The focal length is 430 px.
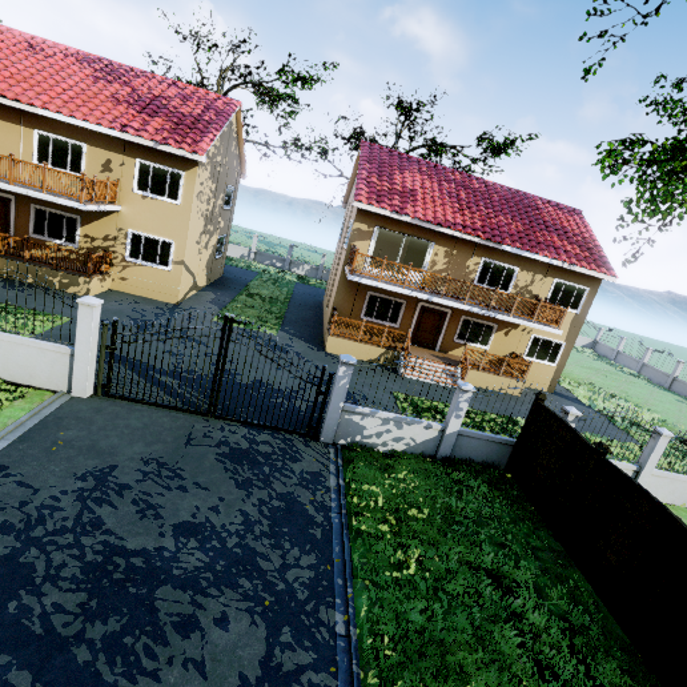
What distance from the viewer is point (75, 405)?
10.5m

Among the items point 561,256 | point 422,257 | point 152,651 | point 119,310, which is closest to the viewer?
point 152,651

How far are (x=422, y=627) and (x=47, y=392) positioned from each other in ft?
33.2

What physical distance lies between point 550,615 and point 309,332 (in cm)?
1649

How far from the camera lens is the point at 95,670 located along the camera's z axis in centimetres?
519

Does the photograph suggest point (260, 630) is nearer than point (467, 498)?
Yes

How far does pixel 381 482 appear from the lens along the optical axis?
10430 millimetres

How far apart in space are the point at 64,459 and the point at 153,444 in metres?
1.69

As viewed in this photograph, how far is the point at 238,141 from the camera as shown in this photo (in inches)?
1007

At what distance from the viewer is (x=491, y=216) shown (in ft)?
69.8

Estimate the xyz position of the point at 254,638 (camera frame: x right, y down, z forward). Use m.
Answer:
(-1.25, 4.20, 6.01)

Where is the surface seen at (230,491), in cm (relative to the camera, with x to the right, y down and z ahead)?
(-231, 308, 885)

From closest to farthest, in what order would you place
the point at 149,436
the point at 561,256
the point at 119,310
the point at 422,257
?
the point at 149,436, the point at 119,310, the point at 561,256, the point at 422,257

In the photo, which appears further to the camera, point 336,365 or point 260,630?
point 336,365

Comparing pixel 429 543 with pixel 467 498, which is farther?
pixel 467 498

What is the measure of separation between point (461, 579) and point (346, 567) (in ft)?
7.23

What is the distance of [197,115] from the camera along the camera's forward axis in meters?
20.4

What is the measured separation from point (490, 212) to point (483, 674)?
65.8 ft

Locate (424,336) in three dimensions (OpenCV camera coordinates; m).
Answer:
(4.18, -0.36, 21.78)

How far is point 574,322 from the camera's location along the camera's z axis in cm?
2192

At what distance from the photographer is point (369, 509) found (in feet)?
30.5

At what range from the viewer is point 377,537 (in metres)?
8.70

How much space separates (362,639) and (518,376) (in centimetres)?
1672
